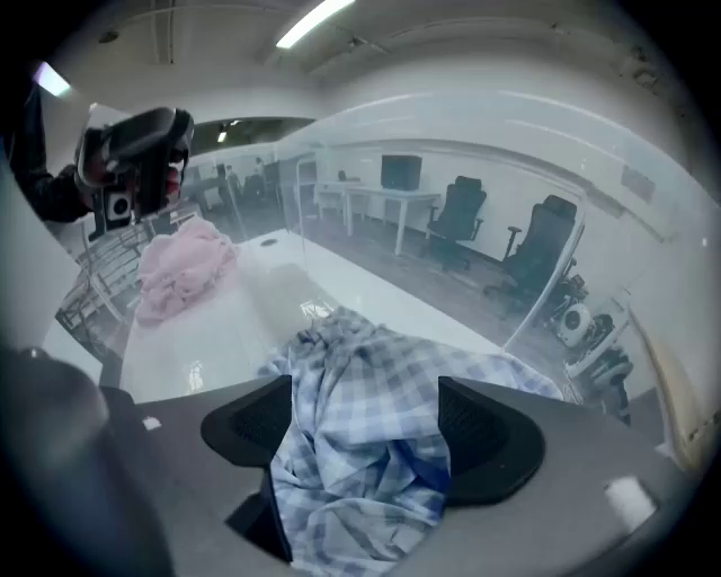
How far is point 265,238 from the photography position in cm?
59.2

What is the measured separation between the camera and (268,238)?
592mm

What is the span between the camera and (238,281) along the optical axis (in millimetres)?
385

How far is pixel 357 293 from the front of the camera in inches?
13.74

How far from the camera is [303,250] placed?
0.498 m

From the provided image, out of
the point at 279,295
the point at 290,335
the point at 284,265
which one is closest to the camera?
the point at 290,335

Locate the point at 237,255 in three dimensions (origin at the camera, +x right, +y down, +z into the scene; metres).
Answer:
(-0.392, -0.124, 0.467)

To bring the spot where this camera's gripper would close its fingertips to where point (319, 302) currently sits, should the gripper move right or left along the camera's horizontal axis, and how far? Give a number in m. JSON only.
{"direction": "left", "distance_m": 0.074}

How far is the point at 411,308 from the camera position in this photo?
12.49 inches

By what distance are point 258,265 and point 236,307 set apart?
0.168m

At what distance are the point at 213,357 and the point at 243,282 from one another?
0.214m

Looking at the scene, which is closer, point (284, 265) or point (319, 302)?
point (319, 302)

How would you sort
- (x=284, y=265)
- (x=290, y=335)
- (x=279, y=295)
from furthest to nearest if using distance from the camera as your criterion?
(x=284, y=265), (x=279, y=295), (x=290, y=335)

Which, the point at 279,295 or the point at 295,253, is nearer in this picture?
the point at 279,295

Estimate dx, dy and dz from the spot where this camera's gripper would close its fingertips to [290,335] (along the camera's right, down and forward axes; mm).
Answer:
(-110, 16, 162)

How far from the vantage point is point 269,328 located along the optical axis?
27.8 cm

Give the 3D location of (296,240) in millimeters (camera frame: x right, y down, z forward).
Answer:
(-222, -187, 561)

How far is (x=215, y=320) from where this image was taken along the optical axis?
0.283m

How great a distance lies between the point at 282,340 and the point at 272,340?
0.018 m

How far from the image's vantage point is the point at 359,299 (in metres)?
0.336

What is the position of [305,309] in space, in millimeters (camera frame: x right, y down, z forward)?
(-104, 29, 315)

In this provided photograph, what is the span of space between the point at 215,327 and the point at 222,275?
0.200 meters

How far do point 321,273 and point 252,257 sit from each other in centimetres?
26.1

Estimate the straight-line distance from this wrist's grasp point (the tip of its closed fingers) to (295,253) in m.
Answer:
0.461

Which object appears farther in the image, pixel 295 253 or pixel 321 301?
pixel 295 253

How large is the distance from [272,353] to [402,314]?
230mm
